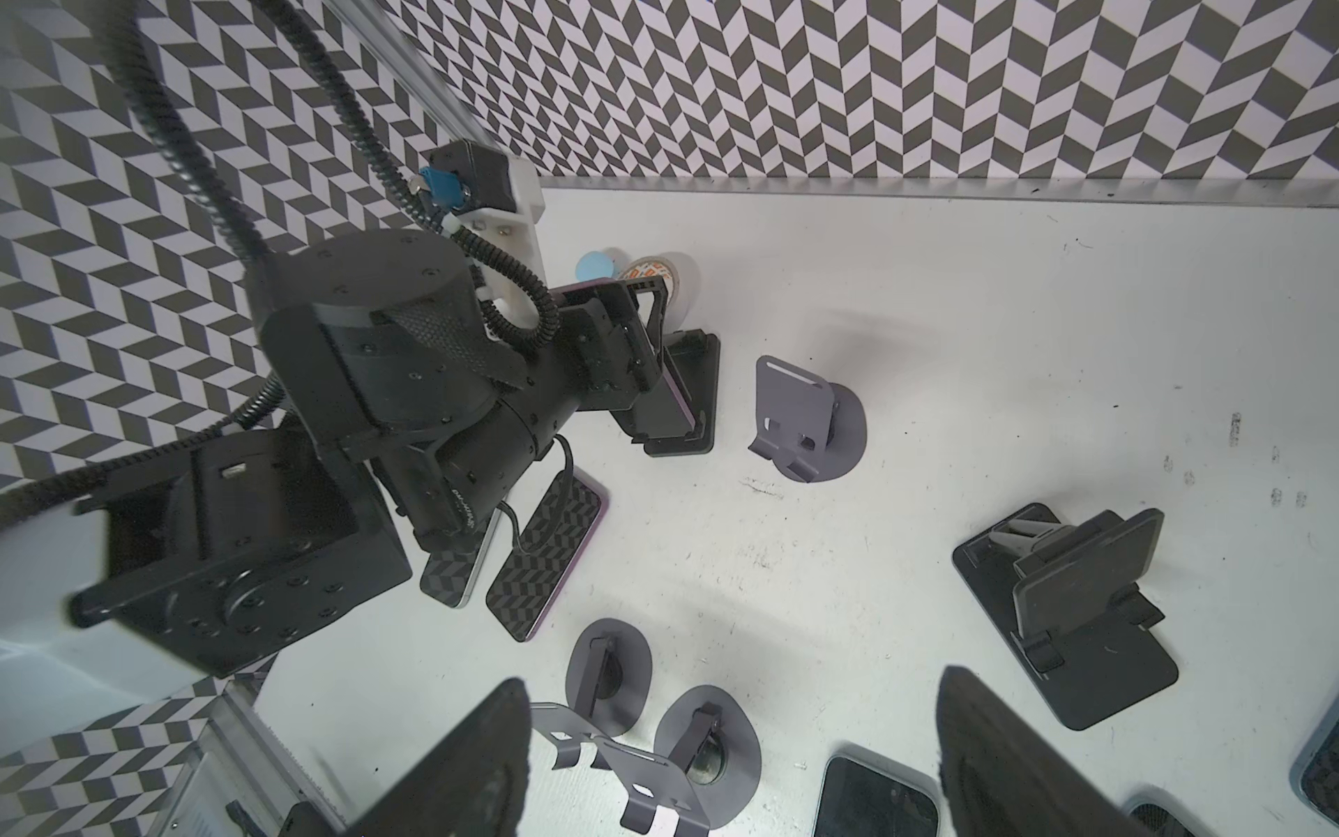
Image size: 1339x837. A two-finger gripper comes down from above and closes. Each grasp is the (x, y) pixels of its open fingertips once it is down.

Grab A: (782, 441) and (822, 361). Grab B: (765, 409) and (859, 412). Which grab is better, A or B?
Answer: A

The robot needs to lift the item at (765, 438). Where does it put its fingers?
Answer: [[746, 431], [788, 345]]

